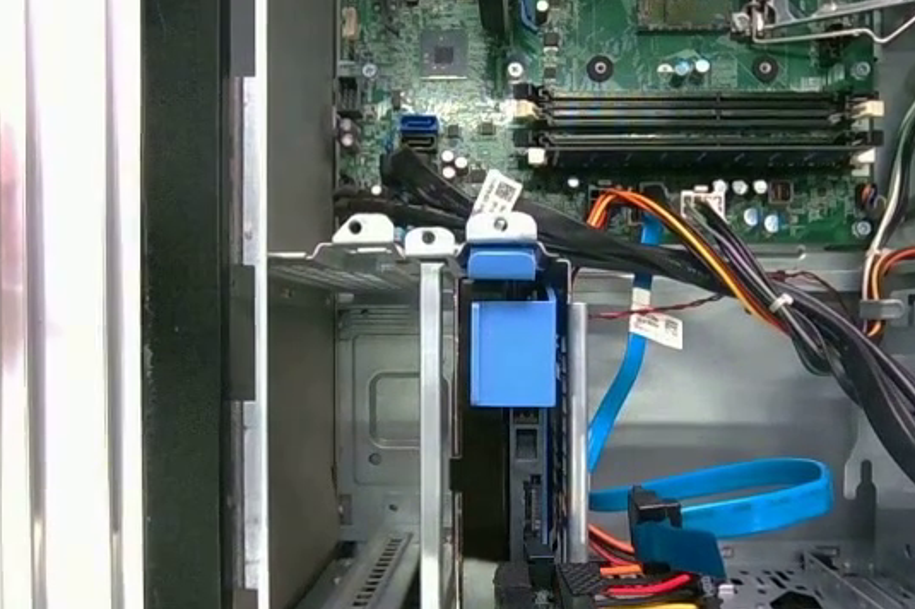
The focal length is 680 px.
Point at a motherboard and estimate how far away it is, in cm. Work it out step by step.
Pixel: (566, 52)
Edges: (339, 71), (874, 83)
Apparent size = √((874 - 339)² + (83 - 71)²) = 535 px
Real size ≈ 24.4 cm
Distance = focal length × real size / apparent size = 680 × 24.4 / 535 = 31.0 cm
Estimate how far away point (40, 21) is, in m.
0.333
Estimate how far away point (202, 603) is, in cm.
15.4
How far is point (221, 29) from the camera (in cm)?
15.6
